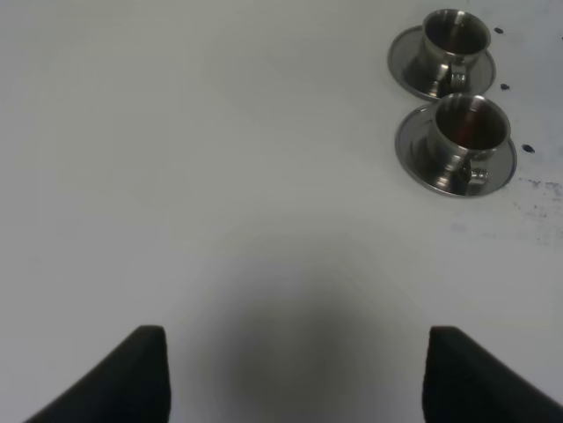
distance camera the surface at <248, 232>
It's 43.1cm away.
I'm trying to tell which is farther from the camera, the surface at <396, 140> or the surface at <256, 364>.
It's the surface at <396, 140>.
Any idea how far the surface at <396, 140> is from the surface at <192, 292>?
I get 23.6cm.
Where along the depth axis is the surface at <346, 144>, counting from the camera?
About 49.3cm from the camera.
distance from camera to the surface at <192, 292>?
The camera is 39.7cm from the surface at <192, 292>.
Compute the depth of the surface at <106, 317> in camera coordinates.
The surface at <106, 317> sits about 38.1cm away.
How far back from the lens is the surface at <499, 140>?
Estimated at 43.9cm.
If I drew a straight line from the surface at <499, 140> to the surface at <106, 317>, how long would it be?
~33.4cm
